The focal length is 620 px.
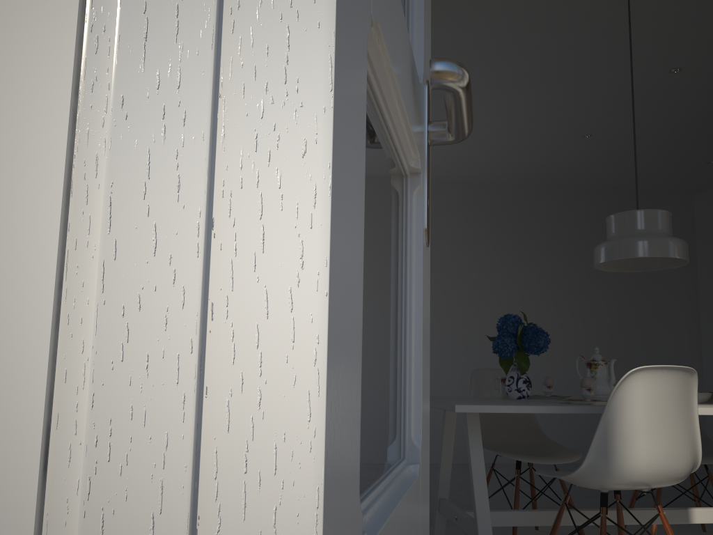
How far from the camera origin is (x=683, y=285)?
19.6 ft

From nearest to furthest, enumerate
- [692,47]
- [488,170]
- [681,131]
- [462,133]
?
[462,133] < [692,47] < [681,131] < [488,170]

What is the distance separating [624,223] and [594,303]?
3.41m

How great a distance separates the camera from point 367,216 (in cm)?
561

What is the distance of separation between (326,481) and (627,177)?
5978 millimetres

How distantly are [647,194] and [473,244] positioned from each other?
6.15 feet

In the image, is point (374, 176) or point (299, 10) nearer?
point (299, 10)

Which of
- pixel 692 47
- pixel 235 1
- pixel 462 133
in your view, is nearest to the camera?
pixel 235 1

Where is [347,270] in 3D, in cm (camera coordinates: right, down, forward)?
(-1, -1, 33)

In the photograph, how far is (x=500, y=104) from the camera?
13.6 feet

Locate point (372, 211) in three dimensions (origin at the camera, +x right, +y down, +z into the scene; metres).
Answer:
(0.15, -0.73, 5.63)

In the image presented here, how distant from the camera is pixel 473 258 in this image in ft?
18.7

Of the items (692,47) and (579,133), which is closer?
(692,47)

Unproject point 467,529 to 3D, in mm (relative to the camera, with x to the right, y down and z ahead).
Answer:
(412, 883, 2289)

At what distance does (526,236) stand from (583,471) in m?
4.13

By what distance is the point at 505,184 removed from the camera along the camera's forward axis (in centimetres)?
585

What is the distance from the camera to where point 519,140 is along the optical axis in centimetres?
477

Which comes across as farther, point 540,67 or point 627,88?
point 627,88

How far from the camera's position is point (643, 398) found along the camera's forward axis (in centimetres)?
189

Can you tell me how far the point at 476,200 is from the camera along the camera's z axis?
228 inches

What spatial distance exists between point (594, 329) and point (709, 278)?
1.21m

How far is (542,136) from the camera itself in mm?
4676

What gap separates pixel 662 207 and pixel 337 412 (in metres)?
6.55
